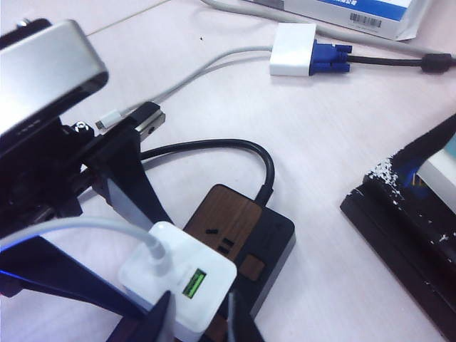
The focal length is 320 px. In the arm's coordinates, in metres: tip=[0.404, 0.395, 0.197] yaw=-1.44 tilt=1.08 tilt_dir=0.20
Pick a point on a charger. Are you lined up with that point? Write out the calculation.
Charger: at (179, 286)
Where the gripper would land, going straight down: (251, 334)
Gap right in the picture ~ -0.025 m
Gap up in the picture ~ 0.013 m
Picture right, in the arm's axes = (cos(yaw), sin(yaw)) = (cos(-1.44), sin(-1.44)) = (0.130, -0.991)
Picture up, in the arm's axes = (-sin(yaw), cos(yaw)) = (0.991, 0.130)
Move = gap right * picture right + gap up * picture up = -0.025 * (0.130, -0.991) + 0.013 * (0.991, 0.130) = (0.010, 0.026) m
Goal = tip + move = (0.404, 0.395) + (0.010, 0.026) = (0.414, 0.421) m
Distance to move = sqrt(0.010**2 + 0.026**2) = 0.028 m
Lined up (within 0.02 m)? 0.028 >= 0.02, so no
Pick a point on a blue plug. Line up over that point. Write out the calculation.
Blue plug: at (327, 58)
Where the gripper would land, going straight down: (251, 334)
Gap right in the picture ~ 0.080 m
Gap up in the picture ~ 0.237 m
Picture right, in the arm's axes = (cos(yaw), sin(yaw)) = (cos(-1.44), sin(-1.44)) = (0.130, -0.991)
Picture up, in the arm's axes = (-sin(yaw), cos(yaw)) = (0.991, 0.130)
Move = gap right * picture right + gap up * picture up = 0.080 * (0.130, -0.991) + 0.237 * (0.991, 0.130) = (0.245, -0.048) m
Goal = tip + move = (0.404, 0.395) + (0.245, -0.048) = (0.649, 0.347) m
Distance to move = sqrt(0.245**2 + (-0.048)**2) = 0.250 m
Lined up to begin with (within 0.02 m)? 0.250 >= 0.02, so no
